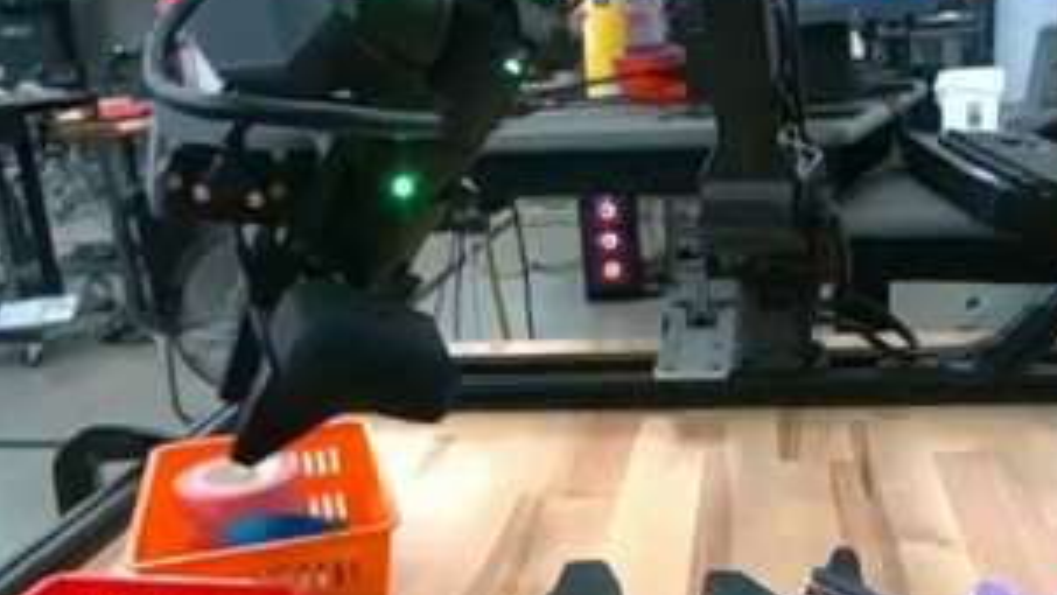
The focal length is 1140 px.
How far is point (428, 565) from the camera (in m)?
0.622
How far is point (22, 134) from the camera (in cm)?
366.9
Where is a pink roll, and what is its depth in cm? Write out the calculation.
Location: (222, 491)
Endpoints: (187, 508), (296, 471)
Span in the image = sqrt((296 - 187)^2 + (508 - 471)^2) = 115 px
Real span ≈ 5.8 cm
Depth = focal length * real span / span in the image = 1140 * 5.8 / 115 = 57.5 cm
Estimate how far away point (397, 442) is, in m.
0.812
